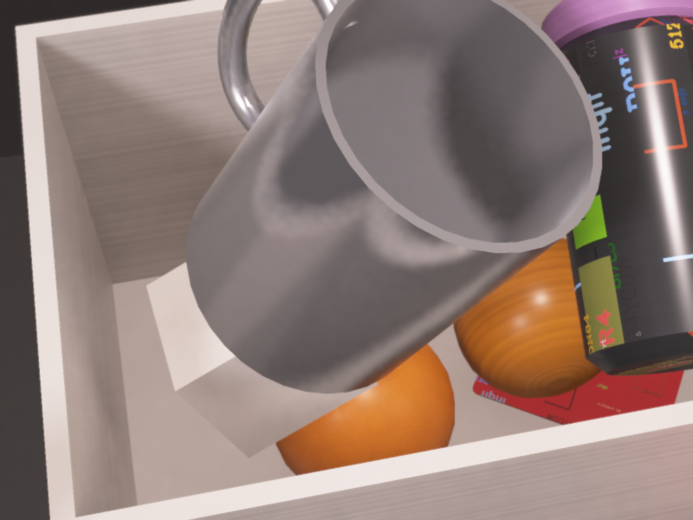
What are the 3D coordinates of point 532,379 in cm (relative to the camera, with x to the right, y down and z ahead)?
(7.7, 4.9, 50.4)

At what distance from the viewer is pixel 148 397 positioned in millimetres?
548

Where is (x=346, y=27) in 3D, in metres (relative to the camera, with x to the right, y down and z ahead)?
(0.000, -0.067, 0.354)

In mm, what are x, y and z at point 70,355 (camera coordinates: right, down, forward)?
(-88, 30, 388)

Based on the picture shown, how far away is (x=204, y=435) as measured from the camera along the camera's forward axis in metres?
0.54

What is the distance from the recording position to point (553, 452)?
13.89 inches

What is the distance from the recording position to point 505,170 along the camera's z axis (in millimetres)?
391

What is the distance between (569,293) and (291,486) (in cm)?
18.9

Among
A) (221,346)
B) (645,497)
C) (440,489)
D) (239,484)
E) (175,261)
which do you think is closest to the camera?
(440,489)

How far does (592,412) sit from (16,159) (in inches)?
12.39

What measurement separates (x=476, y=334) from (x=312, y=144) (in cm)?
20.5

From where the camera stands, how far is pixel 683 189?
377 mm

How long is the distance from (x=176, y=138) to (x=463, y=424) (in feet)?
0.58

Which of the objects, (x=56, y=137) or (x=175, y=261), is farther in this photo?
(x=175, y=261)

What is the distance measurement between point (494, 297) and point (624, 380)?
90mm

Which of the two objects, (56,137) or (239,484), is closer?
(56,137)

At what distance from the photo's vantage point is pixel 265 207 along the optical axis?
1.144 feet

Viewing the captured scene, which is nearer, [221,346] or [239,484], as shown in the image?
[221,346]

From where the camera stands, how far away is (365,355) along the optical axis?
0.38 metres

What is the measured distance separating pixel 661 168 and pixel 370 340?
105 millimetres

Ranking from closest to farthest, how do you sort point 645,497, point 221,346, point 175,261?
point 645,497
point 221,346
point 175,261

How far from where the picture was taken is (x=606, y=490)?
15.26 inches

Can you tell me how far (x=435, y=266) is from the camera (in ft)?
1.06
